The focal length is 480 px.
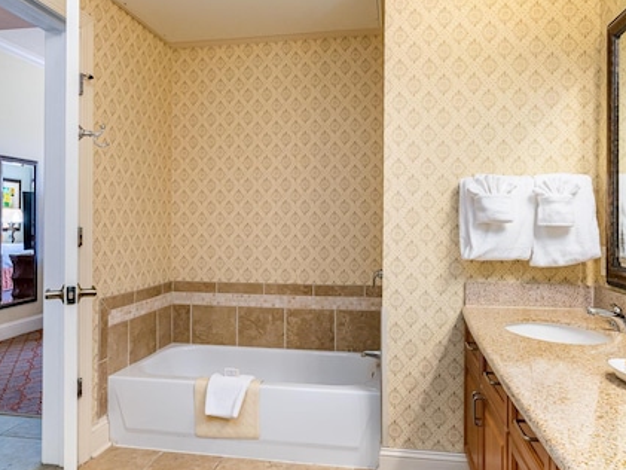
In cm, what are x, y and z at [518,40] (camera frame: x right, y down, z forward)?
(94, -89, 221)

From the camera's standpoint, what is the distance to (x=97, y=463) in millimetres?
2497

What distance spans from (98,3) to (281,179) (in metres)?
1.47

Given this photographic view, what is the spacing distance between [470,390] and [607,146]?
1.18m

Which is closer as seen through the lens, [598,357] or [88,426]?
[598,357]

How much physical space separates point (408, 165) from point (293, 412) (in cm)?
137

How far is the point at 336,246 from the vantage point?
10.6ft

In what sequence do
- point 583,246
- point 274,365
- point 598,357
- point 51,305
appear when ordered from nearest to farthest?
point 598,357 → point 583,246 → point 51,305 → point 274,365

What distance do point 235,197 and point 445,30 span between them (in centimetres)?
174

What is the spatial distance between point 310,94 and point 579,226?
6.14 ft

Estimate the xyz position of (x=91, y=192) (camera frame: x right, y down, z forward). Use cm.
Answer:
(-114, -22, 246)

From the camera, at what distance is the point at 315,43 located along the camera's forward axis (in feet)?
10.5

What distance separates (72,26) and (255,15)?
1471 mm

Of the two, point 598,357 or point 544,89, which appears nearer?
point 598,357

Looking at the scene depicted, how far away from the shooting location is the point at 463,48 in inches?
88.4

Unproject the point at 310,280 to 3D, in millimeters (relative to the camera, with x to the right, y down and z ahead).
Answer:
(-22, 302, 3272)

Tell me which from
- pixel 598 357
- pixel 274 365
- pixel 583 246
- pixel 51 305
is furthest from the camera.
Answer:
pixel 274 365

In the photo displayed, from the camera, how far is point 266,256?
3.32 metres

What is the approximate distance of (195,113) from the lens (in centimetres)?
338

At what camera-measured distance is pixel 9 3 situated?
82.7 inches

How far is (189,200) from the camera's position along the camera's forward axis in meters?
3.41

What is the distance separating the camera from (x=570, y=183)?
6.75ft
